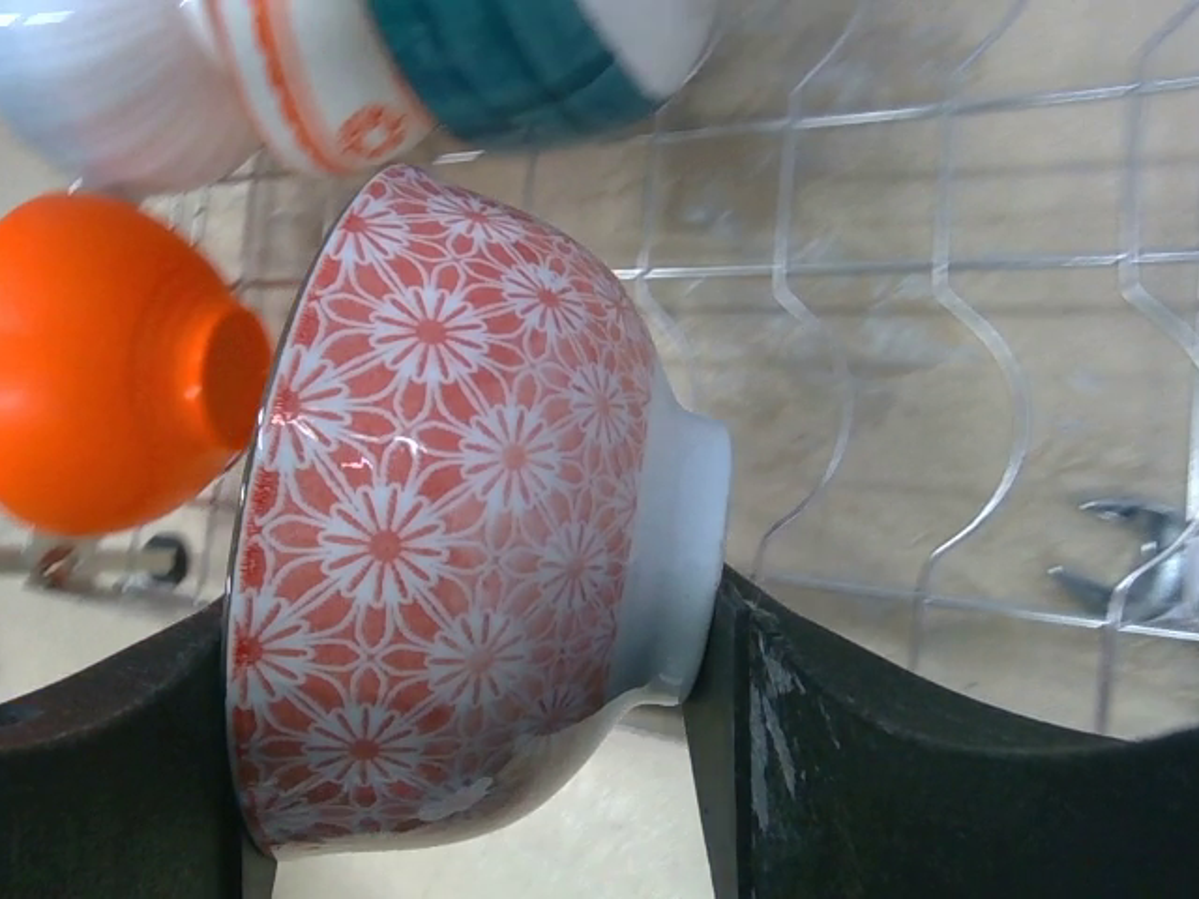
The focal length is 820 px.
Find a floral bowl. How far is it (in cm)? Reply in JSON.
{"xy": [443, 506], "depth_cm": 9.0}
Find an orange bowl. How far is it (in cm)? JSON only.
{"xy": [87, 366], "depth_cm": 22.6}
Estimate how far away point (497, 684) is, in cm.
9.3
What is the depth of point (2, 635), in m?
0.415
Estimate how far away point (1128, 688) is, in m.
0.211
